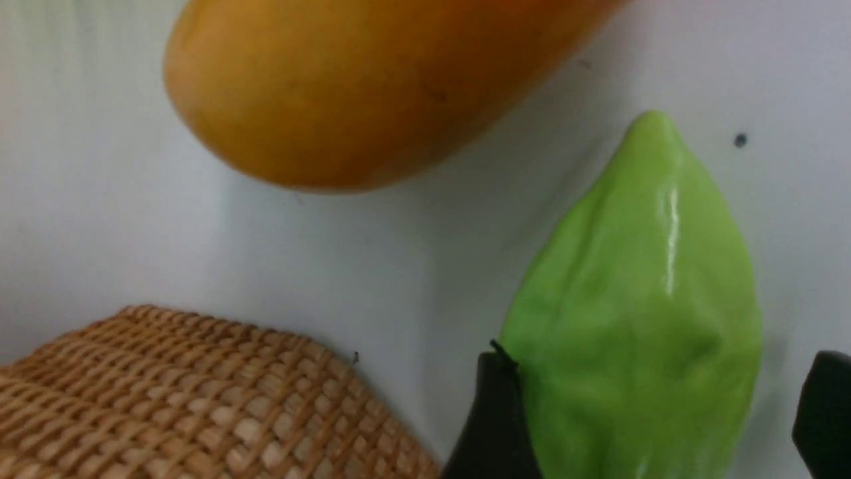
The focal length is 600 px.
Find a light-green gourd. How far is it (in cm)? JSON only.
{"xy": [638, 299], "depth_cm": 10.8}
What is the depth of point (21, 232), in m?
0.248
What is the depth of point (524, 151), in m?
0.140
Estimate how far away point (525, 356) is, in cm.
11.8
